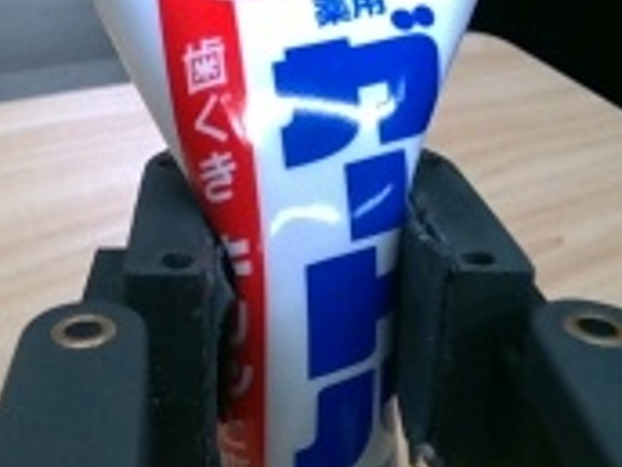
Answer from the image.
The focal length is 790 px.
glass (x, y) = no glass in this image
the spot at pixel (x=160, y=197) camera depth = 8.8 cm
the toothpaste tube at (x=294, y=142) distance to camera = 8.1 cm
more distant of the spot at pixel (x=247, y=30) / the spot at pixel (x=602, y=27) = the spot at pixel (x=602, y=27)
